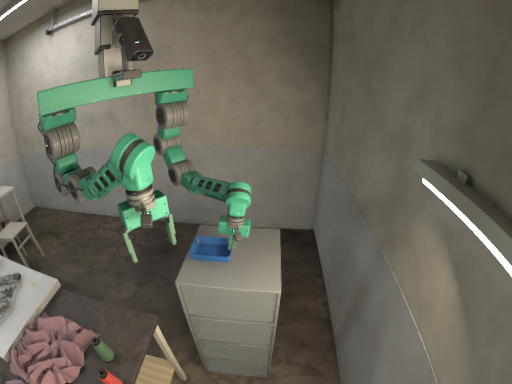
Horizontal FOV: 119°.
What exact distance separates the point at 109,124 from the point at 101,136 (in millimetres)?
192

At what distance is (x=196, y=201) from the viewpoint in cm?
259.3

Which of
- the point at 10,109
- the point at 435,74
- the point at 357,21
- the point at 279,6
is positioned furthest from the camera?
the point at 10,109

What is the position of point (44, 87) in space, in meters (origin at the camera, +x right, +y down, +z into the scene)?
(-2.603, -1.286, 2.045)

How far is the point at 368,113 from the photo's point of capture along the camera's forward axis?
46.00 inches

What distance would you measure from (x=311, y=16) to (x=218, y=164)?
1641 millimetres

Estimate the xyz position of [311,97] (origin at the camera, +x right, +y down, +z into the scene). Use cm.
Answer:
(49.1, -83.6, 203.6)

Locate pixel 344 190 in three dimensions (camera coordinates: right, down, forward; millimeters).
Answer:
(598, -10, 1594)

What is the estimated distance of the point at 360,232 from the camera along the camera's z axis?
125.0cm

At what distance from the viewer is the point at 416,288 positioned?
65.9 cm

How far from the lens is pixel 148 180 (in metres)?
0.490

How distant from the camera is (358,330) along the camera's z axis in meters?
1.077

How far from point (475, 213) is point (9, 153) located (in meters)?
4.521

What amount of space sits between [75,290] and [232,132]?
6.819ft

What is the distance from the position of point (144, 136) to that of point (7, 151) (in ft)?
8.076

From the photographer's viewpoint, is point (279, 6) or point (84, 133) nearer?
point (279, 6)

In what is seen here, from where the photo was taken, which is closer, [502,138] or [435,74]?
[502,138]

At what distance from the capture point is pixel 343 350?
1230 mm

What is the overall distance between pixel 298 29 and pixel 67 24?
8.232 feet

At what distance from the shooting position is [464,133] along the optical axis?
0.471 meters

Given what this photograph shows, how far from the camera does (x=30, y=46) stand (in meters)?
1.782

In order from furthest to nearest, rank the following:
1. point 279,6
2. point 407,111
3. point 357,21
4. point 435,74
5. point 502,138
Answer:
point 279,6 > point 357,21 > point 407,111 > point 435,74 > point 502,138

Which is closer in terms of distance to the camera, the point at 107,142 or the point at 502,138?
the point at 502,138
